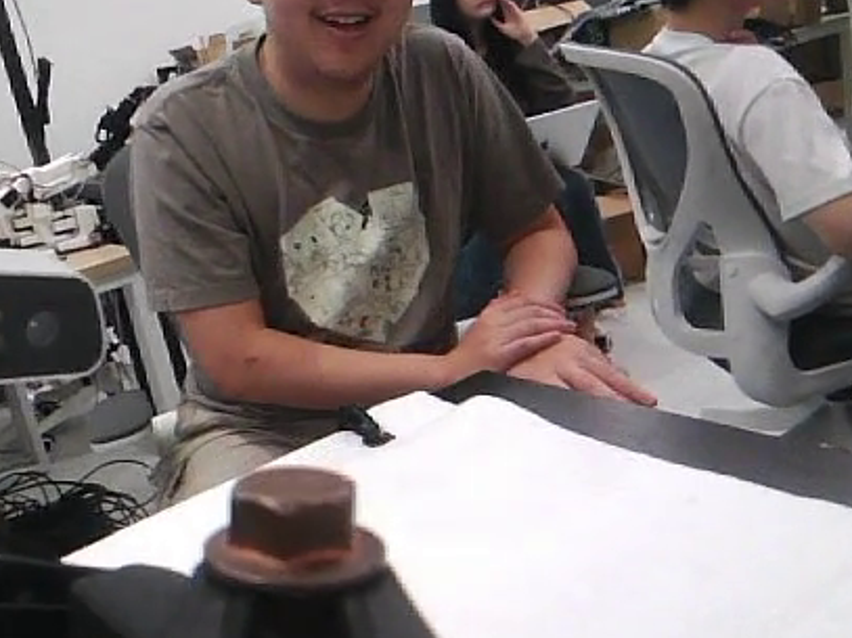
Would a stick that only spans the distance from the camera to the sleeve at pixel (x=794, y=139) be long enough to touch the copper hex bolt at pixel (x=292, y=536) from the camera?
A) no
B) yes
B) yes

If a function returns true when its first argument is nearer the camera, does `check(the copper hex bolt at pixel (x=292, y=536), the sleeve at pixel (x=794, y=139))` return true?
A) no
B) yes
B) yes

From the camera's view, a person staring at the copper hex bolt at pixel (x=292, y=536) hears 'look at the sleeve at pixel (x=794, y=139)'. Which way do they turn, right or left?
A) right
B) left
A) right

To make the copper hex bolt at pixel (x=292, y=536) bump the sleeve at pixel (x=794, y=139) by a sideways shove, should the shove go rightward or leftward, as the camera sees it?
A) rightward
B) leftward
A) rightward

